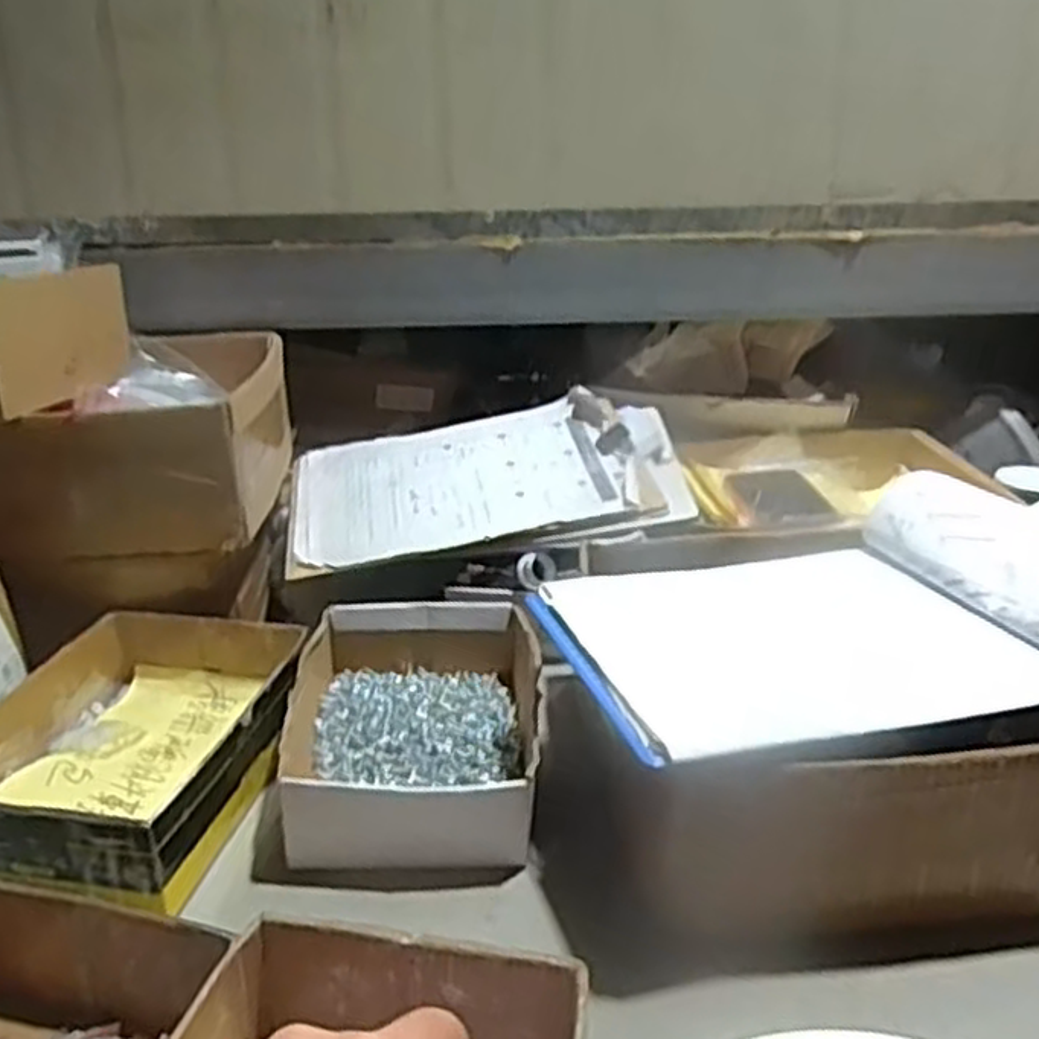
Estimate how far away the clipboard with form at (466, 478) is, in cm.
94.4
